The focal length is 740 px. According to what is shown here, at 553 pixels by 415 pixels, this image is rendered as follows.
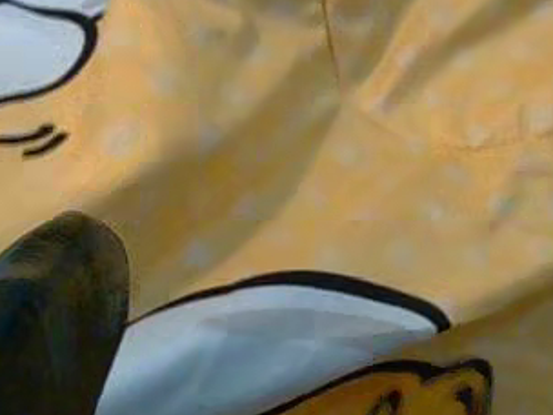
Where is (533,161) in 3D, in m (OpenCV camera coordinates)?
(0.095, -0.017, 0.268)

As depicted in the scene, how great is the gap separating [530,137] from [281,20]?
10.2 cm

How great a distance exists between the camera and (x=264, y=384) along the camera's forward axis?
23.7cm

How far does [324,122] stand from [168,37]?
6.6 cm

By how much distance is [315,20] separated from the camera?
0.875ft

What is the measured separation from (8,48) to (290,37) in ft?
0.33

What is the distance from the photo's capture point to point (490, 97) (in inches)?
10.94

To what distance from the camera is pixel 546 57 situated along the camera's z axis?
0.28 metres

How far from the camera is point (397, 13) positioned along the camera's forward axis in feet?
0.93

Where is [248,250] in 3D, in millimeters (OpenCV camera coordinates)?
(-9, 15, 248)

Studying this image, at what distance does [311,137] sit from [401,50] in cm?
5.2

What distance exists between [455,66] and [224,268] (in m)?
0.12

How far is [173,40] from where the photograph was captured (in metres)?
0.23

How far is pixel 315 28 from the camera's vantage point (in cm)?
26.7

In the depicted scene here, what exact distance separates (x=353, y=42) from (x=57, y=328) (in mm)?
215

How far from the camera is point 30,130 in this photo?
0.781 feet

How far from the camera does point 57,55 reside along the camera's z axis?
25.9 cm

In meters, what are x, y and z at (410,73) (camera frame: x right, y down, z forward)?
(0.051, -0.051, 0.279)
